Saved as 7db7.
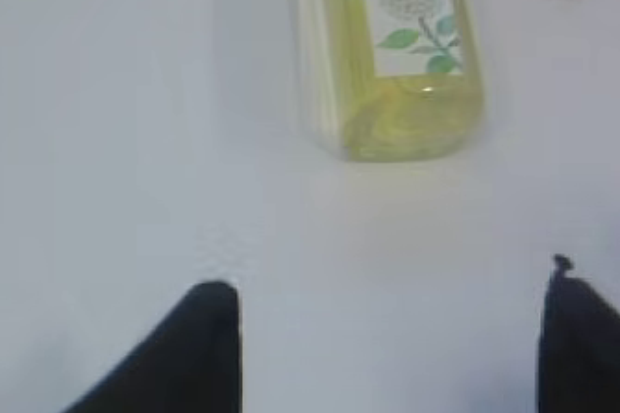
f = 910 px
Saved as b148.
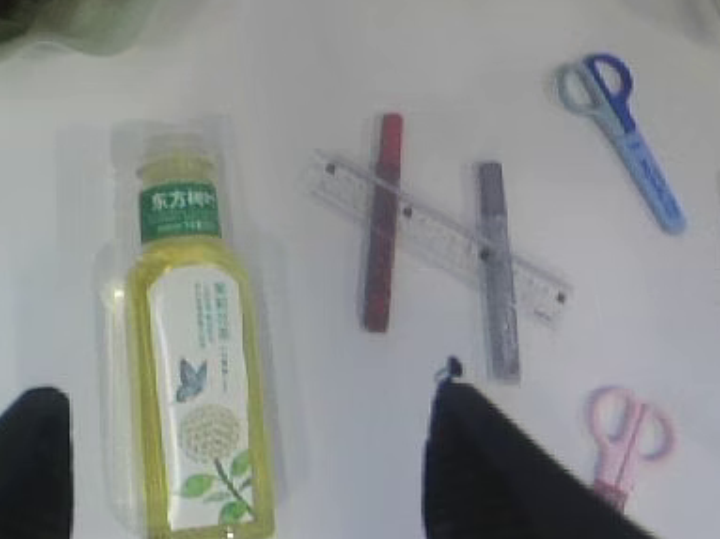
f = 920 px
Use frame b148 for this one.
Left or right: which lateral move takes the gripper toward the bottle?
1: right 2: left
2
